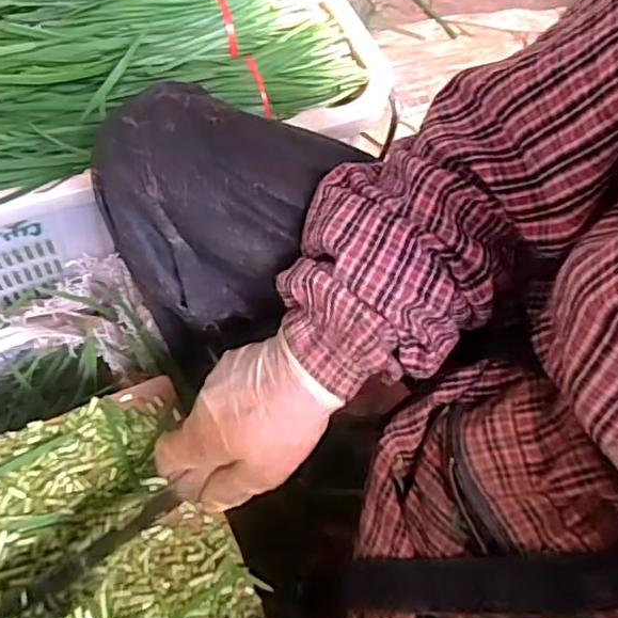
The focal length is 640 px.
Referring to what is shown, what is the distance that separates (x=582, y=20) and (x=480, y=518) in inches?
11.30

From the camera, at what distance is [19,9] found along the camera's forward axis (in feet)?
1.768

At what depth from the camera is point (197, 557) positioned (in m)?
0.493

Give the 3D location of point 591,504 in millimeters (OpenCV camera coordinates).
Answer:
(148, 101, 391)

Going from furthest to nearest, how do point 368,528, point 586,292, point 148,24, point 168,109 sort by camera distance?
point 148,24 > point 368,528 > point 168,109 > point 586,292

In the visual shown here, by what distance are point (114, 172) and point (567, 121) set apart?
26.3 cm

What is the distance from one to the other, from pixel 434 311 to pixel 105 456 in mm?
285

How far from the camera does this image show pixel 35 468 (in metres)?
0.473

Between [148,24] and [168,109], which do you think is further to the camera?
[148,24]

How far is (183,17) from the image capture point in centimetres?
56.5

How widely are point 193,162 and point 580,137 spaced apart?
0.223 m

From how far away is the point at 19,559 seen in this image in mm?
443

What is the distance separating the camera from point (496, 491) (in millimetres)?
411

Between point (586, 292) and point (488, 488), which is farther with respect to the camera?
point (488, 488)

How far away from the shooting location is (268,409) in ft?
1.280

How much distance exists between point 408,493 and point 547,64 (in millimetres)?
277

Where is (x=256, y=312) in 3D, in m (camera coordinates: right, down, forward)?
(-0.044, 0.000, 0.503)

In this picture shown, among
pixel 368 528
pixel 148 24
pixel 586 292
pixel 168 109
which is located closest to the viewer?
pixel 586 292

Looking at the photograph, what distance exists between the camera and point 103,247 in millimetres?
597

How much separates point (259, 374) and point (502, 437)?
0.145m

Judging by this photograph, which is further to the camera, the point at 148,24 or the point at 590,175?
the point at 148,24

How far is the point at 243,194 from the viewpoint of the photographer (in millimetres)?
414

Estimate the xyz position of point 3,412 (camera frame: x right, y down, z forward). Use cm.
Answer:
(-33.1, 11.0, 66.7)
